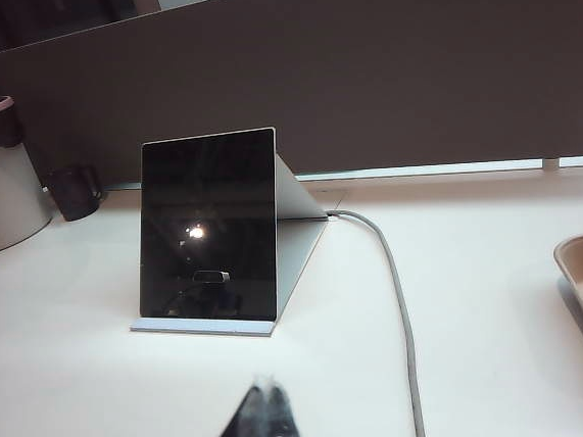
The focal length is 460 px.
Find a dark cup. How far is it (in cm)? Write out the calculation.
Location: (74, 185)
Endpoints: (65, 167), (88, 213)
Size in the image = sqrt((88 - 65)^2 + (213 - 167)^2) = 51 px
True size: about 10.5 cm
Distance from the camera = focal length * true size / size in the image = 460 * 10.5 / 51 = 94.7 cm
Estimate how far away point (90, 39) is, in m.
0.861
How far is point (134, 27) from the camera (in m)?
0.813
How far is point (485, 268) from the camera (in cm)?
54.4
